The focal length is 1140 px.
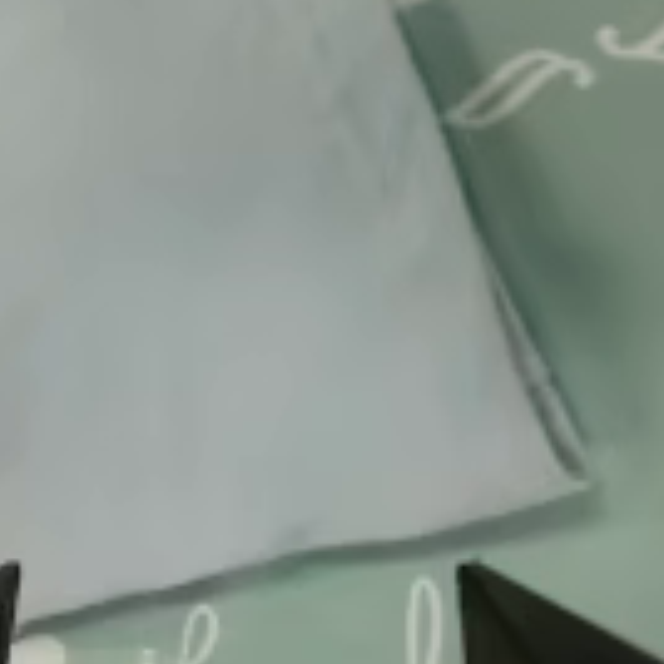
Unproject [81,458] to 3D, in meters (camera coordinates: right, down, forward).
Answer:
(-0.067, 0.034, 0.301)

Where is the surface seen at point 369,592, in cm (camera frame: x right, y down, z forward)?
(0.9, 6.0, 26.1)

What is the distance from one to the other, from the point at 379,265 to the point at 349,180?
0.018 m

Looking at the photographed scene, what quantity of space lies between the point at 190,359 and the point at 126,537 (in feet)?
0.200

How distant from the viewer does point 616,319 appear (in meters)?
0.212

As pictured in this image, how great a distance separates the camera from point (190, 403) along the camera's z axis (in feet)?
0.898

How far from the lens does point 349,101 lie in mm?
229

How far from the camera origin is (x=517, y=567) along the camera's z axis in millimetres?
238

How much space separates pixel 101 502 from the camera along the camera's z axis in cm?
30.1

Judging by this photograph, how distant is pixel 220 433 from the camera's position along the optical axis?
271 mm

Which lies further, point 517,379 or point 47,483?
point 47,483

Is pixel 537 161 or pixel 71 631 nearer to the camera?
pixel 537 161

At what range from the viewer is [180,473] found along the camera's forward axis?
28.2cm

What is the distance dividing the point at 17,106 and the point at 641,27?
0.496 ft

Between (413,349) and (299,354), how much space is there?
1.13 inches

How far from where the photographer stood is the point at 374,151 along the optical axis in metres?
0.229

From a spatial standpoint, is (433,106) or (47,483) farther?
(47,483)

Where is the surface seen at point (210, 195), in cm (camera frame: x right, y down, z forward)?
(-2.7, -3.0, 25.3)

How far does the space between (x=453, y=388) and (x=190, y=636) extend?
0.113 metres

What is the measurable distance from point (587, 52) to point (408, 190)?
4.3cm

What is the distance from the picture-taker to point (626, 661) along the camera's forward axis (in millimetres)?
154
